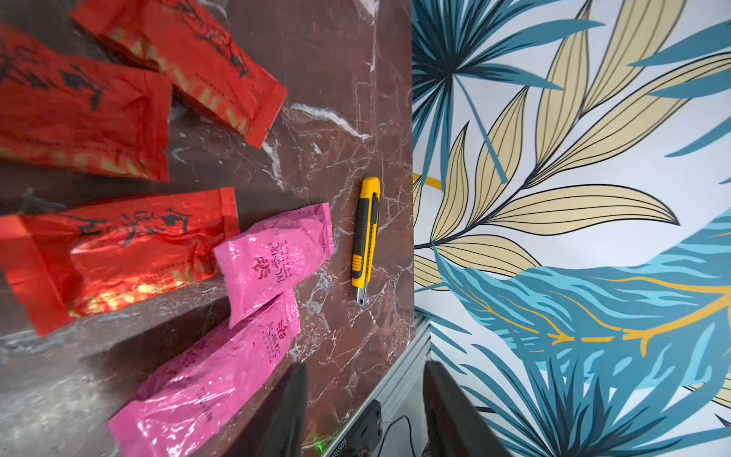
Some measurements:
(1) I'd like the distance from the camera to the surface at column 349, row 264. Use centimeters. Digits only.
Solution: 33.1
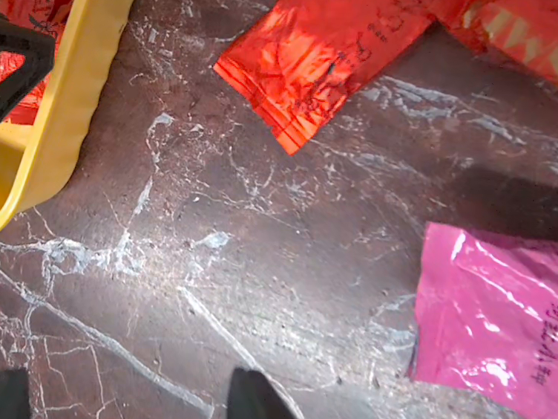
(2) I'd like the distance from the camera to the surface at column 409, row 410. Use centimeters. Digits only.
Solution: 26.1
